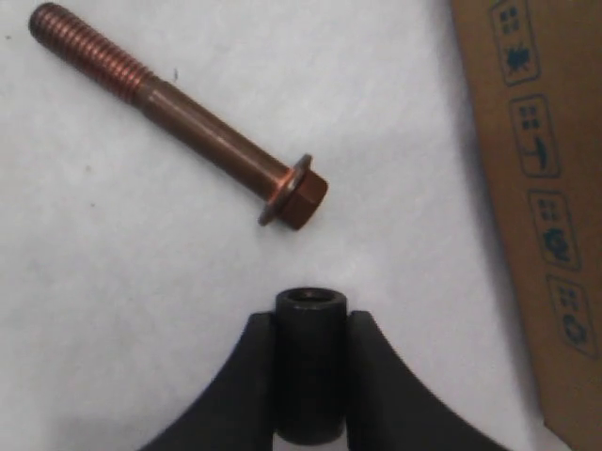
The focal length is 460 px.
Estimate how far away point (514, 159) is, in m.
0.110
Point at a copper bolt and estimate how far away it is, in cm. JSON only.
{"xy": [180, 113], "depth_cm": 10.2}
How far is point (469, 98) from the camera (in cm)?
12.7
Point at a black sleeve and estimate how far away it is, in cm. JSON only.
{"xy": [310, 377], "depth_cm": 10.6}
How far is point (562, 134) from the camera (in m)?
0.093
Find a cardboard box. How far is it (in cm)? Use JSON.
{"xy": [536, 188], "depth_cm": 10.6}
